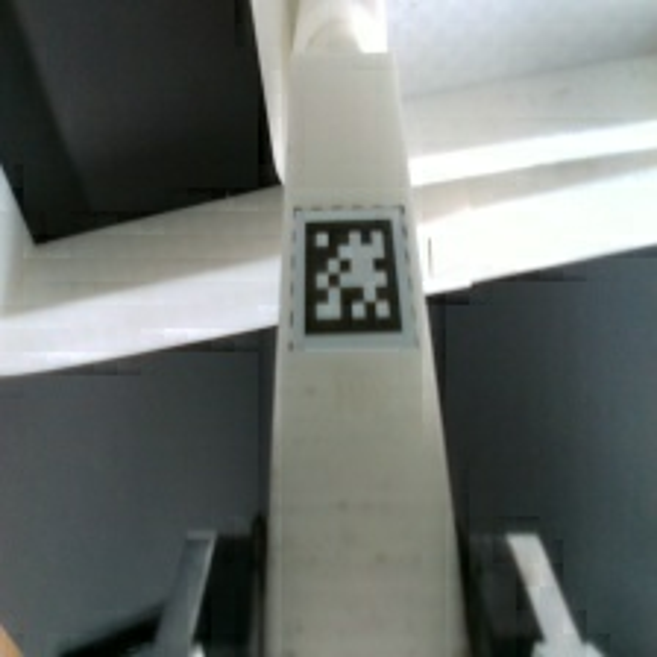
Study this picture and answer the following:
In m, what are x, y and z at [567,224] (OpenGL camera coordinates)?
(0.088, 0.021, -0.175)

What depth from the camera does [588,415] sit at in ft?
0.84

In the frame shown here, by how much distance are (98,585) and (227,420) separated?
16.3 centimetres

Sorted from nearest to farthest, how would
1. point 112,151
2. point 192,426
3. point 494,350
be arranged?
point 112,151, point 494,350, point 192,426

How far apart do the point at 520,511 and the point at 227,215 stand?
209 millimetres

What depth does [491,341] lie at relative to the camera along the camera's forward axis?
0.24 metres

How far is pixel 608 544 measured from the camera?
0.30 m

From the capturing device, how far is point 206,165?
207 millimetres

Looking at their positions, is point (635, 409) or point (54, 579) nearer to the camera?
point (635, 409)

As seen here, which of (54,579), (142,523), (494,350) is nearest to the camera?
(494,350)

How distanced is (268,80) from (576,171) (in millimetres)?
112

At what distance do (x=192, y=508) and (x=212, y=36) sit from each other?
190mm

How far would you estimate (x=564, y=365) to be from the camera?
24.3 cm

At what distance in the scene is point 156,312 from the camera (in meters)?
0.20

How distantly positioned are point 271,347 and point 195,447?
0.07m

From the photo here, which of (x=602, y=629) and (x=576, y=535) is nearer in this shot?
(x=576, y=535)

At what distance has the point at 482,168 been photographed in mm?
173

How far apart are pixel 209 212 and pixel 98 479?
15.7 cm

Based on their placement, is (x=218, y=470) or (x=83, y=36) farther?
(x=218, y=470)

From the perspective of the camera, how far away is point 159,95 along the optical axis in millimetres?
195

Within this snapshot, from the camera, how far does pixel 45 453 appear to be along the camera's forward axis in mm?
294

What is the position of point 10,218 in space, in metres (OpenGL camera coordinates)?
(-0.152, 0.028, -0.218)

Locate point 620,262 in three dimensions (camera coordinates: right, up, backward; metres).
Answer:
(0.134, 0.016, -0.217)
